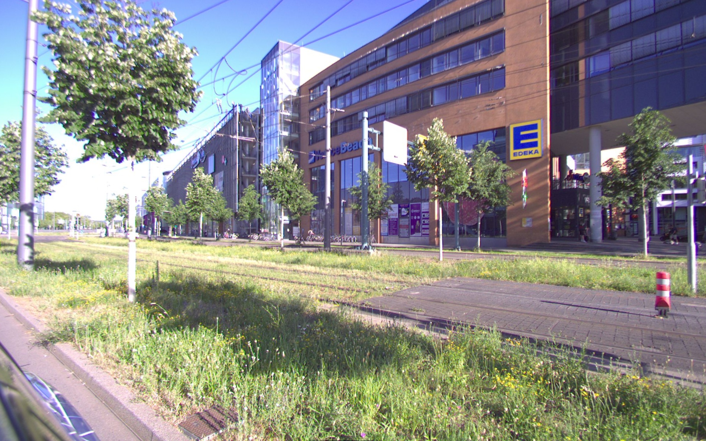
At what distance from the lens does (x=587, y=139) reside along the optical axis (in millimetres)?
34522

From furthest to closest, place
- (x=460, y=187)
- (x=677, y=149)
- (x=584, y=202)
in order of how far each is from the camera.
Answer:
(x=584, y=202) → (x=677, y=149) → (x=460, y=187)

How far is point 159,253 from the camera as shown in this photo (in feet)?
83.3

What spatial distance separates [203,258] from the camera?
21.4m

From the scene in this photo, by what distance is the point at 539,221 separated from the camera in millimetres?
29988

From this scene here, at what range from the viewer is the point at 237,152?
6558 cm

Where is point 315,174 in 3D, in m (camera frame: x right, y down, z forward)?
(-4.87, -6.58, 55.56)

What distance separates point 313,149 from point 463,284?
44.6 metres

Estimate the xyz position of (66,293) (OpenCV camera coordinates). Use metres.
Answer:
(-5.75, 1.47, 7.49)

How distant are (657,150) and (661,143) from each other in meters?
0.36

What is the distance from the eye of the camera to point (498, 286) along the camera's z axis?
1057cm

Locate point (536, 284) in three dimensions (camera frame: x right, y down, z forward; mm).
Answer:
(5535, 1868, 10756)

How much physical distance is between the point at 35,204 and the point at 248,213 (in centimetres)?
3523

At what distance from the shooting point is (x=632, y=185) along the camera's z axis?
68.7 feet

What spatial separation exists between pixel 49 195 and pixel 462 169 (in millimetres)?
16509

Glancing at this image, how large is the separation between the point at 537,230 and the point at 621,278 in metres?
20.3

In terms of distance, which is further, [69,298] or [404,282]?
[404,282]

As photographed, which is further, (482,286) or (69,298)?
(482,286)

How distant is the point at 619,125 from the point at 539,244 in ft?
38.3

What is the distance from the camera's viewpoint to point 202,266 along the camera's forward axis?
671 inches

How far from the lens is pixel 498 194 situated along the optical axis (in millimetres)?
25722

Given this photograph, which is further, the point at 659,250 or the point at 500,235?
the point at 500,235

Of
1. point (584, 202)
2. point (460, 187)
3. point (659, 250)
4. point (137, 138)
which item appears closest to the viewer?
point (137, 138)
